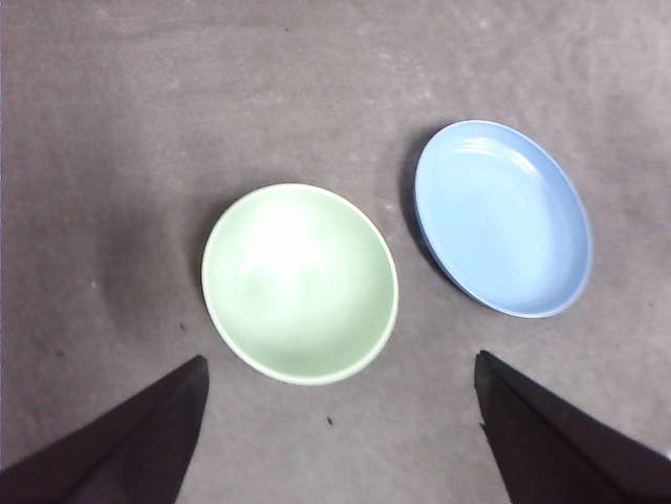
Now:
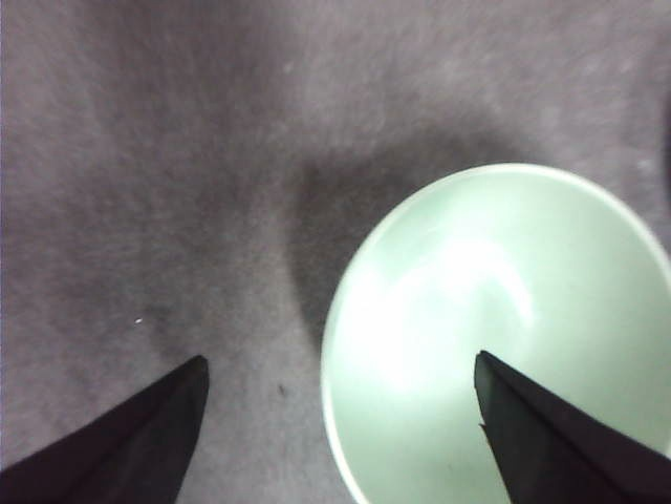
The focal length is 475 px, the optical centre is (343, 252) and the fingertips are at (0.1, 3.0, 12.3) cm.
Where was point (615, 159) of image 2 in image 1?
[372, 203]
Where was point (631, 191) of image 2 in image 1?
[383, 220]
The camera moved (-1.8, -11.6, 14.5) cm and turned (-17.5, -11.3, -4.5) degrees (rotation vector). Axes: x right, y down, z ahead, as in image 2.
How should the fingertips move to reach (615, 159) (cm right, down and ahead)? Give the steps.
Match in image 1: (372, 203)
Lens distortion: small
Without the rotation = (372, 203) rotated by (17.5, 11.3, 4.5) degrees = (486, 48)
Disparity in x = 486 - 615 = -129 px
Pixels from centre = 486 - 343 = 143 px
Depth = (focal length * move right - pixels from centre * move ahead) / disparity = (475 * (-1.8) - 143 * 14.5) / (-129) = (-855 - 2073.5) / (-129) = -2928.5 / (-129) = 22.7 cm
Right of the camera = (x - centre x) * depth / focal length = (615 - 343) * 22.7 / 475 = 13.0 cm
Down from the camera = (y - centre y) * depth / focal length = (159 - 252) * 22.7 / 475 = -4.4 cm
Offset = (right, down, depth) - fingertips = (13.0, -4.4, 22.7) - (0.1, 3.0, 12.3) = (12.9, -7.4, 10.4) cm
Between the fingers? no
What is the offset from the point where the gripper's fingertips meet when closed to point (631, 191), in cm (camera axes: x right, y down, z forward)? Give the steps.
Match in image 1: (383, 220)
Lens distortion: small
Without the rotation = (383, 220) rotated by (17.5, 11.3, 4.5) degrees = (496, 69)
Disparity in x = 496 - 631 = -135 px
Pixels from centre = 496 - 343 = 153 px
Depth = (focal length * move right - pixels from centre * move ahead) / disparity = (475 * (-1.8) - 153 * 14.5) / (-135) = (-855 - 2218.5) / (-135) = -3073.5 / (-135) = 22.8 cm
Right of the camera = (x - centre x) * depth / focal length = (631 - 343) * 22.8 / 475 = 13.8 cm
Down from the camera = (y - centre y) * depth / focal length = (191 - 252) * 22.8 / 475 = -2.9 cm
Offset = (right, down, depth) - fingertips = (13.8, -2.9, 22.8) - (0.1, 3.0, 12.3) = (13.7, -5.9, 10.5) cm
Between the fingers? no
